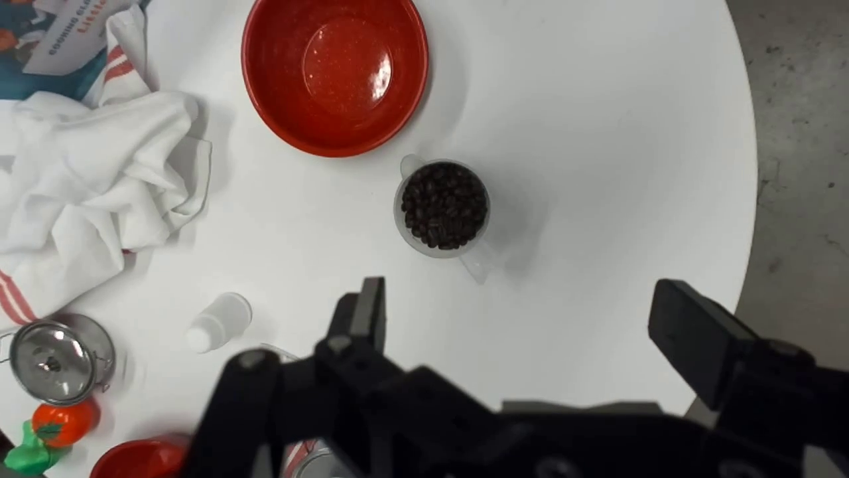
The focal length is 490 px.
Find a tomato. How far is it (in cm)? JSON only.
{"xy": [63, 423], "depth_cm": 53.2}
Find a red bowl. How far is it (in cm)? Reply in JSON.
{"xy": [334, 52], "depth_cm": 46.3}
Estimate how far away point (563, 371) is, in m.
0.523
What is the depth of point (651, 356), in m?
0.515
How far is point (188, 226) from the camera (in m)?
0.514
